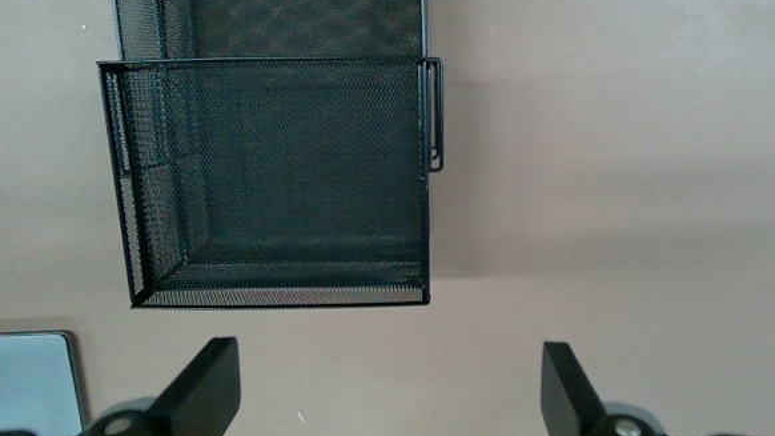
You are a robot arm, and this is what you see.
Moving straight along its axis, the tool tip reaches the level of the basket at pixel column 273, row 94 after 38.3 centimetres.
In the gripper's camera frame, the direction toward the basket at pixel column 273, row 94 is up.
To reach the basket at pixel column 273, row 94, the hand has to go left.
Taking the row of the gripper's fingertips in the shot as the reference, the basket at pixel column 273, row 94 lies above it.
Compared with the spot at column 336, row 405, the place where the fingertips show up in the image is higher.
